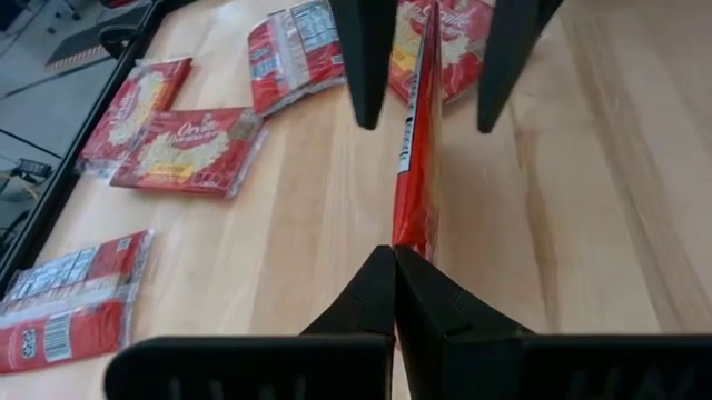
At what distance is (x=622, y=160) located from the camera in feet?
0.68

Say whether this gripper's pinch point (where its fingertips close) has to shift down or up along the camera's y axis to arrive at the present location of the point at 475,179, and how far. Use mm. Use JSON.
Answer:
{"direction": "up", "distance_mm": 35}

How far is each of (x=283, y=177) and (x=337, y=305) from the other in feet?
0.81

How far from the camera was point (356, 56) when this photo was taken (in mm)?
129

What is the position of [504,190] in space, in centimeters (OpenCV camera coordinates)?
(9.1, -0.8, 22.5)

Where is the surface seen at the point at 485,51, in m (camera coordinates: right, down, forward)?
(0.039, -0.047, 0.110)

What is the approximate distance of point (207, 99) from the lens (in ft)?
1.35

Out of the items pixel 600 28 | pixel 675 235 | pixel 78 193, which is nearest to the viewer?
pixel 675 235

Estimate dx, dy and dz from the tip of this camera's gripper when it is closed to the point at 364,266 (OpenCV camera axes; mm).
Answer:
(-9, -4, -20)

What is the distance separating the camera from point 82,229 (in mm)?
378

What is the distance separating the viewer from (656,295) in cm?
17.1

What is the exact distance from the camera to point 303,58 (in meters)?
0.35

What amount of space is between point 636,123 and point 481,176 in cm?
9.4

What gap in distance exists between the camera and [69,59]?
10.271ft

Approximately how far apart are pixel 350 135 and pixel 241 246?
0.412 feet

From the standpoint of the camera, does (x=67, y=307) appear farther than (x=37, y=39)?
No

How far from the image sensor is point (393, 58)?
305 mm

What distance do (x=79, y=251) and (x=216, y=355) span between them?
40.4 cm

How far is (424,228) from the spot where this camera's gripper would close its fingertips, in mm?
17

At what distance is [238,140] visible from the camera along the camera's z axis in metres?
0.33

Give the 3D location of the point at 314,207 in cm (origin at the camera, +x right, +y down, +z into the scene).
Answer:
(-3.4, 0.3, 27.6)

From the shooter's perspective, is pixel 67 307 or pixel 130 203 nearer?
pixel 67 307

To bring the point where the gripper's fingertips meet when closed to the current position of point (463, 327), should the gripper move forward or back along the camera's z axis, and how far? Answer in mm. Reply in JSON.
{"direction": "back", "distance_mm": 49}

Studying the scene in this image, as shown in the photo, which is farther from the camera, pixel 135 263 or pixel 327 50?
pixel 327 50

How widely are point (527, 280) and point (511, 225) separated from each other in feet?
0.11

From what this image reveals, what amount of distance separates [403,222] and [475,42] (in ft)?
0.73

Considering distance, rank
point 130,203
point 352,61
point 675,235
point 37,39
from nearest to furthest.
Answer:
point 352,61 < point 675,235 < point 130,203 < point 37,39
